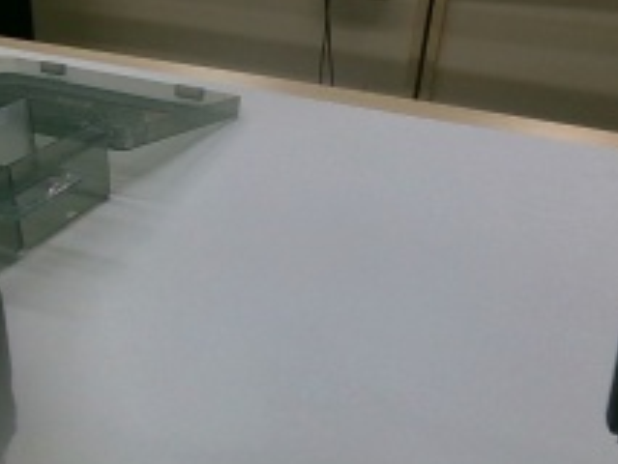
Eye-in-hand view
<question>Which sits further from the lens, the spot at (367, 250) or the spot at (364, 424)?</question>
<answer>the spot at (367, 250)</answer>
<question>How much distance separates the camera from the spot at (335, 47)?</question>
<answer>158.3 cm</answer>
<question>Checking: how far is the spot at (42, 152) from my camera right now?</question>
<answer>24.6 cm</answer>
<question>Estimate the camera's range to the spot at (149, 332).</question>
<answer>21.7 cm</answer>
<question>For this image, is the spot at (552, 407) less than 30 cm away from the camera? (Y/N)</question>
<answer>Y</answer>
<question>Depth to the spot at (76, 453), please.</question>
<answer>16.8 cm</answer>
